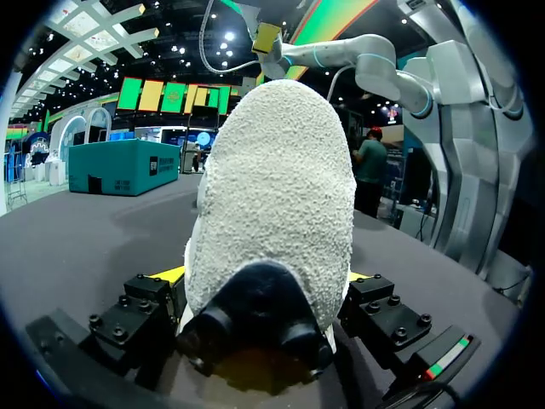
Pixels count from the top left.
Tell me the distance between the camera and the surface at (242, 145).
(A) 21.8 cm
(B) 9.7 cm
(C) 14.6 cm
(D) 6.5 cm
(D)
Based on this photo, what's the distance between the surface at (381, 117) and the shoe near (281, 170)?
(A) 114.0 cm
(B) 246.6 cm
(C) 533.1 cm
(C)
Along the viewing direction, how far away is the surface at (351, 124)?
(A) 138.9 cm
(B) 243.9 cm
(B)
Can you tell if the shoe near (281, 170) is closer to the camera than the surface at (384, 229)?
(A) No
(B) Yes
(B)
